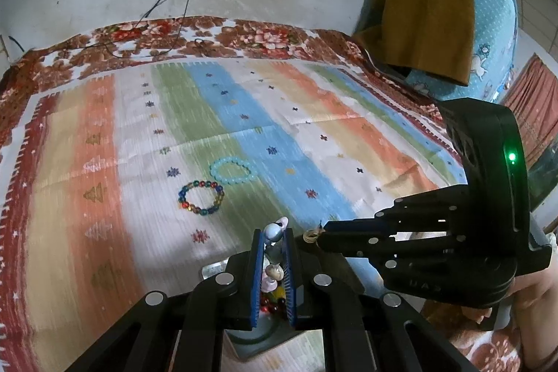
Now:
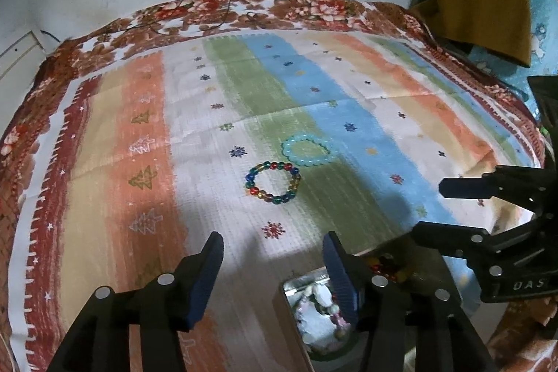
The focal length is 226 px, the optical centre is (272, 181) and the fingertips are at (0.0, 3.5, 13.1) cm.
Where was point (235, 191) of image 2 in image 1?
[170, 205]
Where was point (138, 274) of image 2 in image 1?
[93, 274]
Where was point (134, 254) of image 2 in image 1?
[89, 257]
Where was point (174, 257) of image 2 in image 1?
[121, 258]
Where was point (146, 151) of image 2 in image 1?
[97, 169]
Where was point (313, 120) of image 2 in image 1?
[239, 145]
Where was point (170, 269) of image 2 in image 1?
[118, 267]
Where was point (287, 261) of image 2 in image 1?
[211, 260]
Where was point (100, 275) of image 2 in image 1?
[62, 275]
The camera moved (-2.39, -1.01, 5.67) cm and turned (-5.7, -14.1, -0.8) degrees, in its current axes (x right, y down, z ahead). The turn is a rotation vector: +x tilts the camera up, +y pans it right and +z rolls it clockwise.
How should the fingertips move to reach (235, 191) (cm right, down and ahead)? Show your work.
In image 1: (170, 205)
Lens distortion: too large to triangulate
Estimated depth ≈ 25.9 cm
Right of the camera = (x - centre x) · depth / focal length = (235 - 272) · 25.9 / 226 = -4.2 cm
Down from the camera = (y - centre y) · depth / focal length = (191 - 181) · 25.9 / 226 = 1.1 cm
Offset = (right, down, depth) - fingertips = (-4.2, 1.1, 25.9) - (0.0, 3.5, 13.1) = (-4.2, -2.4, 12.8) cm
Between the fingers? no
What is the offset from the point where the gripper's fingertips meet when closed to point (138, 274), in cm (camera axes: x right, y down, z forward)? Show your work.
In image 1: (93, 274)
Lens distortion: too large to triangulate
Estimated depth ≈ 18.5 cm
Right of the camera ≈ -13.5 cm
Down from the camera ≈ 9.4 cm
Offset = (right, down, depth) - fingertips = (-13.5, 9.4, 18.5) - (0.0, 3.5, 13.1) = (-13.5, 5.9, 5.4) cm
Between the fingers? no
